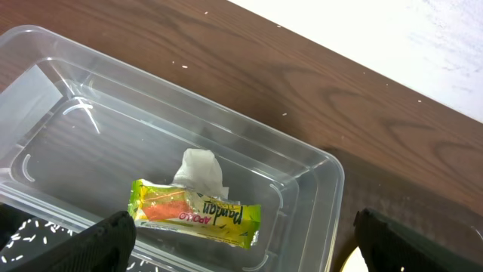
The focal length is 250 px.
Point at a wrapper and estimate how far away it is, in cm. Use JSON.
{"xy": [167, 207], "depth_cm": 24.8}
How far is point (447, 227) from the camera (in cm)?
34.4
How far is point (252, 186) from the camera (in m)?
0.306
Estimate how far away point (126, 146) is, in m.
0.296
